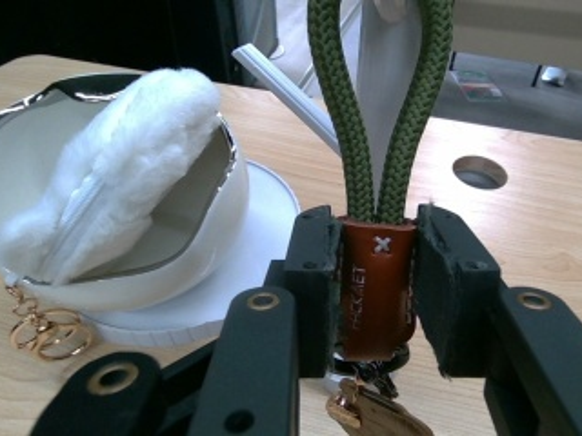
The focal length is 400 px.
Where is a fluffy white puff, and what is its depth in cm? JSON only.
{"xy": [130, 155], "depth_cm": 14.9}
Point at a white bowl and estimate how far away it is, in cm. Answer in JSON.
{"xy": [180, 249], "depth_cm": 18.8}
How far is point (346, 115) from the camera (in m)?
0.085
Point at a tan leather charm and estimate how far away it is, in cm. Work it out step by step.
Position in the image: (373, 266)
Edge pixels: (375, 359), (377, 224)
Size in pixels = √((377 − 375)² + (359 − 224)²) = 135 px
Physical size ≈ 3.2 cm
Depth = focal length × physical size ÷ size in pixels = 400 × 3.2 ÷ 135 = 9.5 cm
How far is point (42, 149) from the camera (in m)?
0.220
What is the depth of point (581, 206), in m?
0.336
